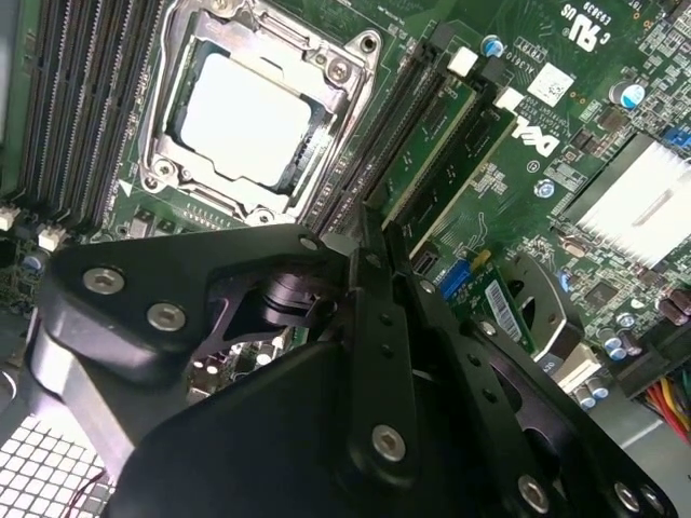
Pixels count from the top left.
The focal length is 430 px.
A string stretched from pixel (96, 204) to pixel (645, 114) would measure 0.231m.
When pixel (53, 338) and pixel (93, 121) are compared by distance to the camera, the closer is pixel (53, 338).
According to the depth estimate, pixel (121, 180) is 0.189m from the camera.
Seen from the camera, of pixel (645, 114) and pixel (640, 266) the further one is pixel (640, 266).
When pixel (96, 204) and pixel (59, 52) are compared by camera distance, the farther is pixel (96, 204).
